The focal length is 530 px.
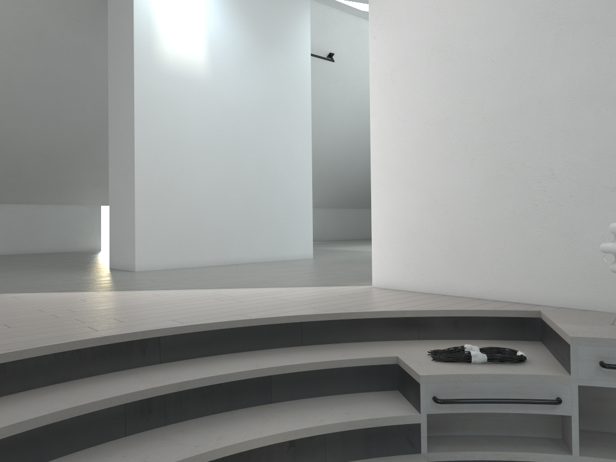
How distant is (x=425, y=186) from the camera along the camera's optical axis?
3.83 m

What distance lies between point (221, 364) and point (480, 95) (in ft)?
7.75

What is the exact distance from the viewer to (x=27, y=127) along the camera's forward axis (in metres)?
8.37

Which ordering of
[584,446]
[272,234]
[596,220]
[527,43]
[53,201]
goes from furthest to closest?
[53,201], [272,234], [527,43], [596,220], [584,446]

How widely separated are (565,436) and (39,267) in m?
6.09

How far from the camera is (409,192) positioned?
3933 millimetres

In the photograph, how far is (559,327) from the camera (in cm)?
256

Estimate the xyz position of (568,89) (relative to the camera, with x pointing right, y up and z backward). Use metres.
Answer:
(1.51, 0.73, -3.10)

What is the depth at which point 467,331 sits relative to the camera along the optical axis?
307cm

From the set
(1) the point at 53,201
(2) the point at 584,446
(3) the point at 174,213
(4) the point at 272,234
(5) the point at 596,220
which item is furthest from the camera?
(1) the point at 53,201

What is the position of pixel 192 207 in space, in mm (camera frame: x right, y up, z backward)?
(-1369, 92, -6305)

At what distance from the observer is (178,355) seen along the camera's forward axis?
8.78 feet

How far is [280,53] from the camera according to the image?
7.28 meters

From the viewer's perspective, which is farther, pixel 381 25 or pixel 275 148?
pixel 275 148

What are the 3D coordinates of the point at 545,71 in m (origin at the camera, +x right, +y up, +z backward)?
(1.43, 0.86, -3.20)

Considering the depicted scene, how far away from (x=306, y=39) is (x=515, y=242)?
5.22 meters

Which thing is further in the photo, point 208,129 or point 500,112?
point 208,129

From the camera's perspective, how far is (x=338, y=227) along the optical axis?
50.2 ft

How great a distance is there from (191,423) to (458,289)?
2.07 meters

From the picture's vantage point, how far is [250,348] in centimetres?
286

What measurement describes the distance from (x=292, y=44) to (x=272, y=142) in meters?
1.44

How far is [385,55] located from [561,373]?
2.65 metres

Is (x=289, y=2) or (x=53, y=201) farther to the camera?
(x=53, y=201)
